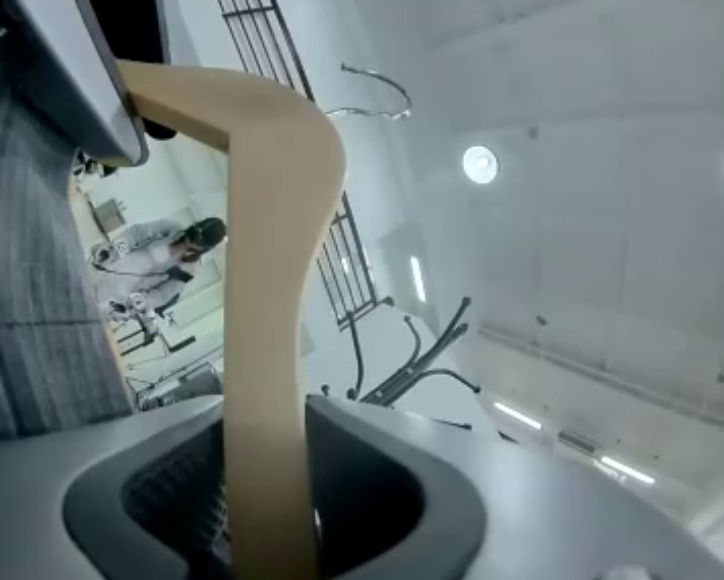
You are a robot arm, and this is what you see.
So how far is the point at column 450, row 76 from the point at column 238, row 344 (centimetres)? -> 525 cm.
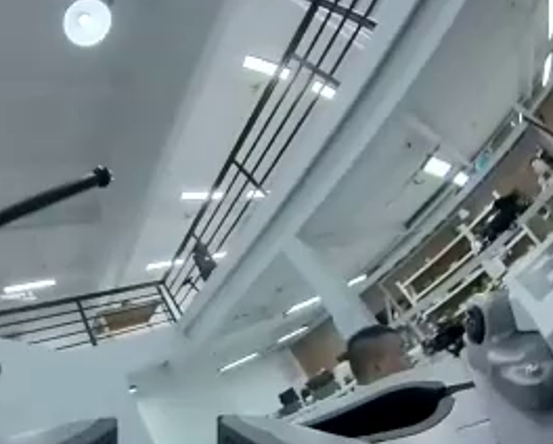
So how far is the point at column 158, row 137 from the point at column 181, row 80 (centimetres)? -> 97 cm.
